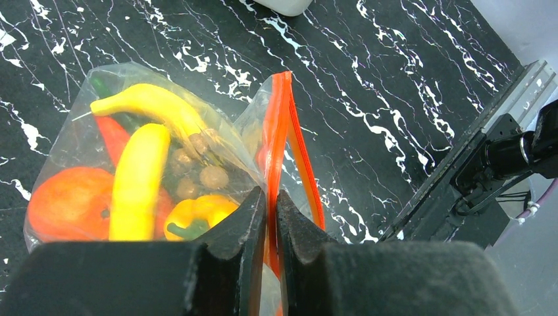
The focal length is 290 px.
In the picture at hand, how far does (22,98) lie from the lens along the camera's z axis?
28.4 cm

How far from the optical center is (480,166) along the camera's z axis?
1.445 ft

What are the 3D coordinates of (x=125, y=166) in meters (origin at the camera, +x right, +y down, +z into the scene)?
(-0.133, 0.005, 0.254)

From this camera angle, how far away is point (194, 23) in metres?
0.361

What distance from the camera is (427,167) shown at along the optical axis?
0.421 metres

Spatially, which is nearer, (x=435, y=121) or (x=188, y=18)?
(x=188, y=18)

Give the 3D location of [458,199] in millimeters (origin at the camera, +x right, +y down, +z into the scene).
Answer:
(280, 58, 427)

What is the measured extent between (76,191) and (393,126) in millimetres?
401

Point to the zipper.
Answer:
[279, 124]

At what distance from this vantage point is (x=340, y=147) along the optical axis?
38.4 cm

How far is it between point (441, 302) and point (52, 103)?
1.207 feet

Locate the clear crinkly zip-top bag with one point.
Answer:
[66,145]

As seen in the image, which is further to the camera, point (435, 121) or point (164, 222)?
point (435, 121)

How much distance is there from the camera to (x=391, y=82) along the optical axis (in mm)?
438

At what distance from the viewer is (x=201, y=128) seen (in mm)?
291

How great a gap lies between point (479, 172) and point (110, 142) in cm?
51.1

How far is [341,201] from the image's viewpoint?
0.365 metres

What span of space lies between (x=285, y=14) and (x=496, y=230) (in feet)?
1.486
